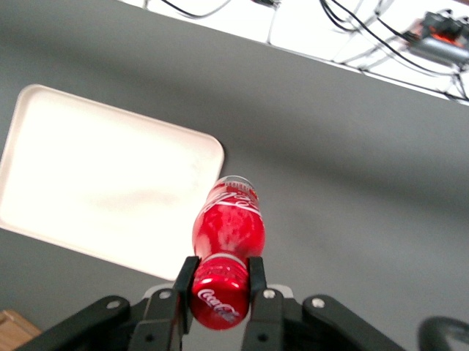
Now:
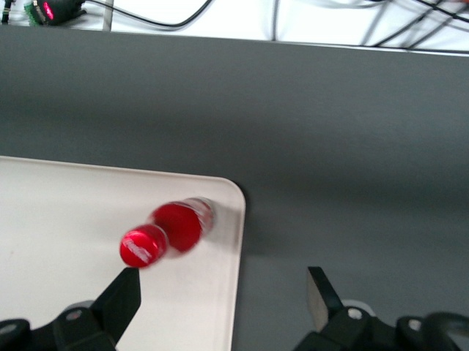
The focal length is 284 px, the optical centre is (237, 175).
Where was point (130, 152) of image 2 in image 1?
[146, 105]
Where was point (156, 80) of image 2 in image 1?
[175, 54]
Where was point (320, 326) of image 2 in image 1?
on the gripper
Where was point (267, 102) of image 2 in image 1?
[254, 88]
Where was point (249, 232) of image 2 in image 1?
hidden
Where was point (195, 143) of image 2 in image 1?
[196, 108]
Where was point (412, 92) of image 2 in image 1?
[357, 101]
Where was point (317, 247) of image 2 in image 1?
[268, 198]
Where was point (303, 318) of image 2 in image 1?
hidden
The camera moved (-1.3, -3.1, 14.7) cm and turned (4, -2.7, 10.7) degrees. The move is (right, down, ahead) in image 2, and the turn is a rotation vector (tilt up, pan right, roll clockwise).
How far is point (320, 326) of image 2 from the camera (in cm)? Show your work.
In image 1: it moves with the camera, so can't triangulate
Estimated depth ≈ 10.8 cm
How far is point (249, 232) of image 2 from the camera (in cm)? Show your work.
In image 1: hidden, so can't triangulate
Estimated depth ≈ 37.5 cm
